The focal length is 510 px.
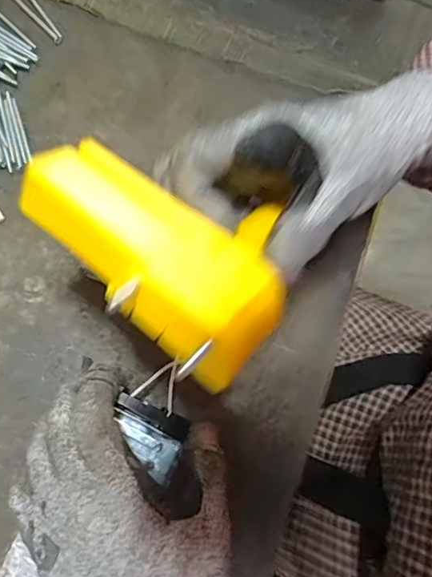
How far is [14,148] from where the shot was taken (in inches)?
13.62

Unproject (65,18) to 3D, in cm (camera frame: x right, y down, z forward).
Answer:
(-12.3, -22.0, 38.5)

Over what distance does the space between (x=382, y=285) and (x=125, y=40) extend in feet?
3.205

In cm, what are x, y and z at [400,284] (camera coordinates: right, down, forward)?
(40.4, -1.5, 124.2)

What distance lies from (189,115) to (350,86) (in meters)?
0.131

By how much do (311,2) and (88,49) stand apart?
0.200 metres

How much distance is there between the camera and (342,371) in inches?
20.13

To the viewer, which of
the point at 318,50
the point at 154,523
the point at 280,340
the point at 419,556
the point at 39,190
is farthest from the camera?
the point at 318,50

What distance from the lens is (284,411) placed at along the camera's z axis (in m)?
0.338

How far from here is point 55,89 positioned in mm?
369

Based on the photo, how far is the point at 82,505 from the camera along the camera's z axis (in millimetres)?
236

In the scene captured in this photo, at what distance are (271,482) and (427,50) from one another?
278 millimetres

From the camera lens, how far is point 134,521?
9.15 inches

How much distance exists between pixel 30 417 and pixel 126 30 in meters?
0.307

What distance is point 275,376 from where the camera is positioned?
0.341 meters

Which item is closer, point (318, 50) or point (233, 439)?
point (233, 439)

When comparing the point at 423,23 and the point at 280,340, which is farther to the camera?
the point at 423,23

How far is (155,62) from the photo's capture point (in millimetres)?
386

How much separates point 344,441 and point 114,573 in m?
0.277

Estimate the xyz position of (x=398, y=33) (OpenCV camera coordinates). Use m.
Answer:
(0.149, -0.215, 0.446)

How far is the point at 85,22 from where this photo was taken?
0.389 metres

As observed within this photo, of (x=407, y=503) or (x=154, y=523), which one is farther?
(x=407, y=503)

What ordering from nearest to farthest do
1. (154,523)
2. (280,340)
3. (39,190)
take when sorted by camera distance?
1. (39,190)
2. (154,523)
3. (280,340)
